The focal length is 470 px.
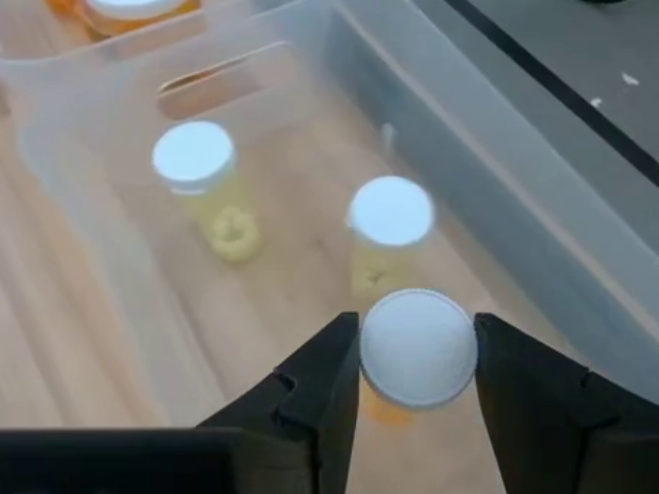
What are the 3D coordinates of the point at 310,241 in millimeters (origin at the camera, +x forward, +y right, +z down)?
(226, -8, -3)

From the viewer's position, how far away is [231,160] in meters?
0.17

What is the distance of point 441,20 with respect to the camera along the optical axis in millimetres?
1435

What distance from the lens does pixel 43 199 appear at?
24.4 cm

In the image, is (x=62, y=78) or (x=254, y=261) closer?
(x=62, y=78)

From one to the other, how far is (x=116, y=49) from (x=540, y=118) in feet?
4.23

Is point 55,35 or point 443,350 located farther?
point 55,35

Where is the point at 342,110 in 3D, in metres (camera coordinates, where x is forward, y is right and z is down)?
(0.263, 0.008, -0.077)

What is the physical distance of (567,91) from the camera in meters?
1.28

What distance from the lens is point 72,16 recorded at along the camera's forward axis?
29.6cm

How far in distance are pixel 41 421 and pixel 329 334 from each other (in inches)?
6.38

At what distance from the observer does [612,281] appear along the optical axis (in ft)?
0.57

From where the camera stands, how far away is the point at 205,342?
0.674 feet

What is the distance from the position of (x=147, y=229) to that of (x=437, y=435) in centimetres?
16.3

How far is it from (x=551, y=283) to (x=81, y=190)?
23.3cm

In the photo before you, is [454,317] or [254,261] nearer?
[454,317]

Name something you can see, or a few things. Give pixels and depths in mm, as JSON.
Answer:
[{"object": "white-capped orange pill bottle", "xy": [417, 349], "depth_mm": 98}]

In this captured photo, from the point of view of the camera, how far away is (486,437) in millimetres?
181
